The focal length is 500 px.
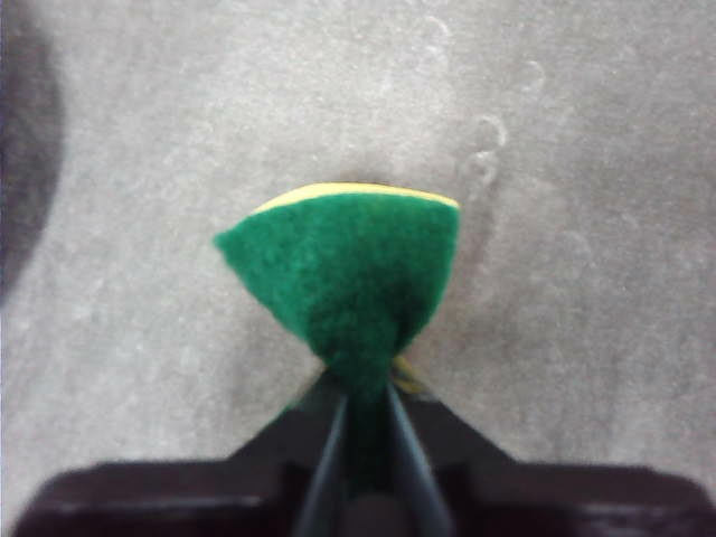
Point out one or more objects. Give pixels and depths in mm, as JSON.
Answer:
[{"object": "cloth", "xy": [348, 270], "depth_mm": 115}]

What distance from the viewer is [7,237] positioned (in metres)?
0.17

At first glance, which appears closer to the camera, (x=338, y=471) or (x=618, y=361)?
(x=338, y=471)

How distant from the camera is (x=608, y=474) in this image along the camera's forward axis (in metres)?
0.06

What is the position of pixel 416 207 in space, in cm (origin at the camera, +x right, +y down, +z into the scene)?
(1.2, -1.5, 12.3)

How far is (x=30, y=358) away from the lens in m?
0.16

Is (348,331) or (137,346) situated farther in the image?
(137,346)

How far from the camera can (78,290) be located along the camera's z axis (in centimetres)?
16.6

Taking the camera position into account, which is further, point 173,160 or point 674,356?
point 173,160

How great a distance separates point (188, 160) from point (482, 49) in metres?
0.10

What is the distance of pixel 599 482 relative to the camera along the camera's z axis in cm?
5.6

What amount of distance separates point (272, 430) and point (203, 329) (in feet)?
0.26

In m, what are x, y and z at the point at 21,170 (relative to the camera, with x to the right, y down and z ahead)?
(-0.119, -0.033, 0.175)

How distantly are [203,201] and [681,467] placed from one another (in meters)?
0.16

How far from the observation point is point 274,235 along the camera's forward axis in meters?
0.12

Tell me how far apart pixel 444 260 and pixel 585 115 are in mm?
76

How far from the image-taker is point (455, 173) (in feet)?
0.53

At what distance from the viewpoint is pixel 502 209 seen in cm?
15.8
